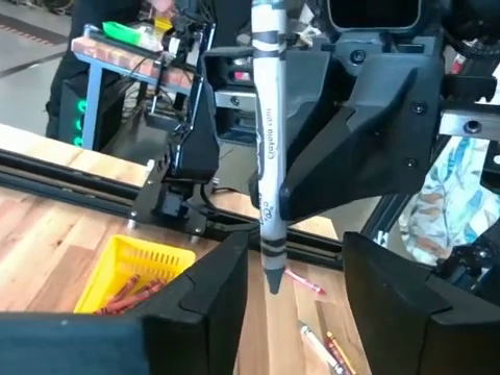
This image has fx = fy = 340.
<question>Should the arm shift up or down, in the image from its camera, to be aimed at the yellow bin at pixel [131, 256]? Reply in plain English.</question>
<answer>Down.</answer>
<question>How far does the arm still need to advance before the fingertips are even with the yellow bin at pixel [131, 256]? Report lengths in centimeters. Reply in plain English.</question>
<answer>30.5 centimeters forward.</answer>
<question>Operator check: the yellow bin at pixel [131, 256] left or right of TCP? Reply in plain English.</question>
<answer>Left, judging by the image.</answer>
